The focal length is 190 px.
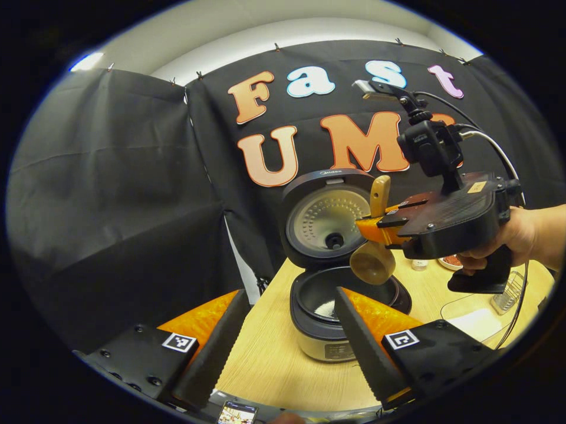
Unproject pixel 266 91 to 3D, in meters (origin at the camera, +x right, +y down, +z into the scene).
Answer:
(-0.083, -0.690, 0.768)

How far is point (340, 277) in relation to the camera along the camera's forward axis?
1.416 ft

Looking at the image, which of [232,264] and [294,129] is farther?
[232,264]

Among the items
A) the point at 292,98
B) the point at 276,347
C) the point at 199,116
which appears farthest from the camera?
the point at 199,116

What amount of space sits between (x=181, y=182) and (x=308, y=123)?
67.9 centimetres

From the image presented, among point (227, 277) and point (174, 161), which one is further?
point (227, 277)

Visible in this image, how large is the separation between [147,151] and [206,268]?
0.720m

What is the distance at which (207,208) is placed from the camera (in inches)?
37.82

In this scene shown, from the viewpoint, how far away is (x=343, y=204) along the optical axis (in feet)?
1.155

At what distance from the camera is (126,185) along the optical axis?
0.555 meters

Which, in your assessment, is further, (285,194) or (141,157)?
(141,157)

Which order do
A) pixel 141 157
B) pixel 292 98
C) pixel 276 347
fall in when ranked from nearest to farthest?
pixel 276 347 → pixel 141 157 → pixel 292 98

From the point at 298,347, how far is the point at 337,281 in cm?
21.3

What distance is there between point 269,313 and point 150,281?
1.656 feet

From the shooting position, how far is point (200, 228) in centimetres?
88.6

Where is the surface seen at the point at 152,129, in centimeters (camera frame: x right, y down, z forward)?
(-64.9, -46.7, 68.8)

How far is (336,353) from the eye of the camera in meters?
0.227

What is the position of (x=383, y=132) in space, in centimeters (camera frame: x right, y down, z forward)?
(41.0, -37.1, 63.2)

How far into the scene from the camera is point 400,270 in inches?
21.66

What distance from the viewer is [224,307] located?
0.107m

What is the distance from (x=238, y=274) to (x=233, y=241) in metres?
0.246

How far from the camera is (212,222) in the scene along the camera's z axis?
0.977m

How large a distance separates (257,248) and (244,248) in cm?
8.2
